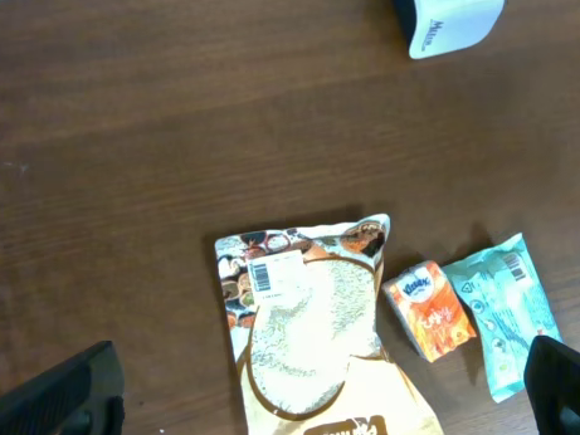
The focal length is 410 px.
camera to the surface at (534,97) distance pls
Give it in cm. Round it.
40
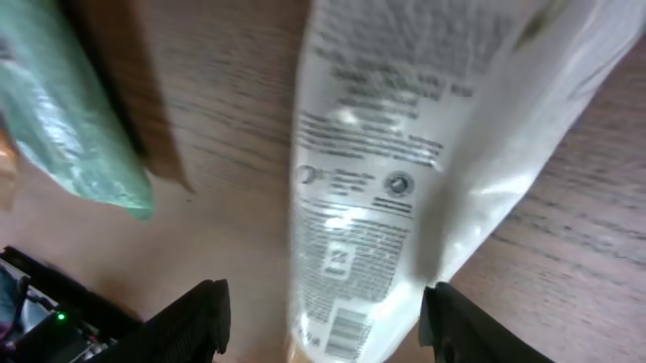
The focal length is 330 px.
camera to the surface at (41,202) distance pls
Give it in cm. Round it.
33
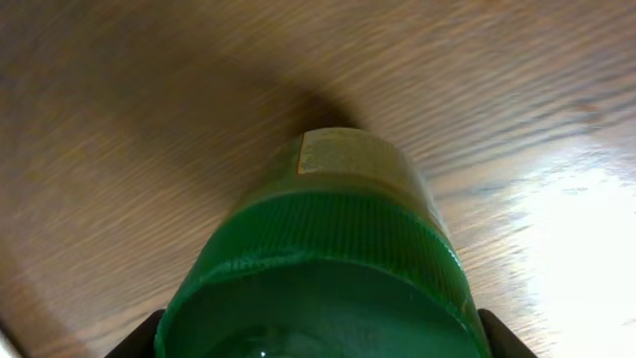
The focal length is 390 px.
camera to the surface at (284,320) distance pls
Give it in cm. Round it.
7
